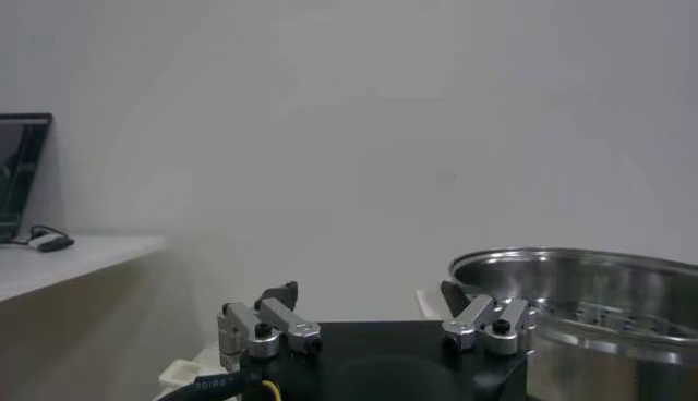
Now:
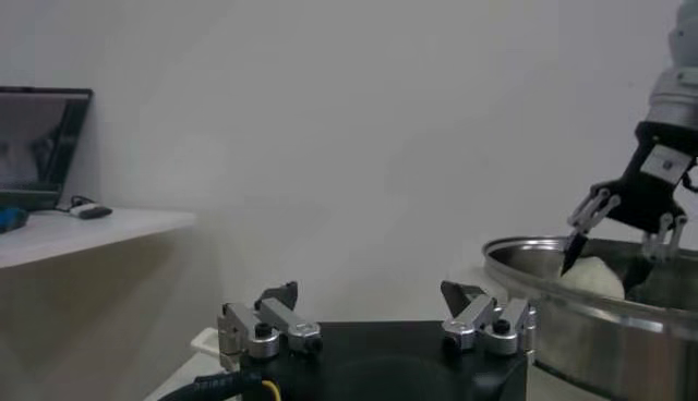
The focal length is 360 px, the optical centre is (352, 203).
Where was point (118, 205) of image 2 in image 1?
[83, 233]
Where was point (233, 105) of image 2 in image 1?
[201, 126]
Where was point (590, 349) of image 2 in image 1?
[550, 370]
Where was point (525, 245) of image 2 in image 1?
[491, 258]
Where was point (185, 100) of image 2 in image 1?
[151, 123]
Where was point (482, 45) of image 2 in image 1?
[446, 61]
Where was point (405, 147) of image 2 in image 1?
[375, 163]
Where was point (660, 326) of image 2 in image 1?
[612, 346]
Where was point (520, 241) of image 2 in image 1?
[486, 254]
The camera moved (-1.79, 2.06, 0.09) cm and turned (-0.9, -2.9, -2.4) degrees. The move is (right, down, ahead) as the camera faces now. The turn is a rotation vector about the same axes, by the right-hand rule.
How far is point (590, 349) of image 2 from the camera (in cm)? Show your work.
Same point in image 1: (550, 370)
Lens distortion: small
Without the rotation = (550, 370) rotated by (0.9, 2.9, 2.4) degrees = (566, 377)
Disparity in y = 377 − 349 = 28 px
Pixels from centre = 377 − 203 = 174 px
Depth = (focal length × move down − pixels from centre × move ahead) / disparity = (360 × 2.06 − 174 × 0.09) / 28 = (741.6 − 15.66) / 28 = 725.94 / 28 = 25.9 cm
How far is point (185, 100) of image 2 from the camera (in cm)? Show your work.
Same point in image 1: (151, 123)
Lens distortion: small
Without the rotation = (151, 123) rotated by (0.9, 2.9, 2.4) degrees = (177, 111)
Disparity in y = 111 − 100 = 11 px
Pixels from centre = 111 − 203 = -92 px
Depth = (focal length × move down − pixels from centre × move ahead) / disparity = (360 × 2.06 − (-92) × 0.09) / 11 = (741.6 − (-8.28)) / 11 = 749.88 / 11 = 68.2 cm
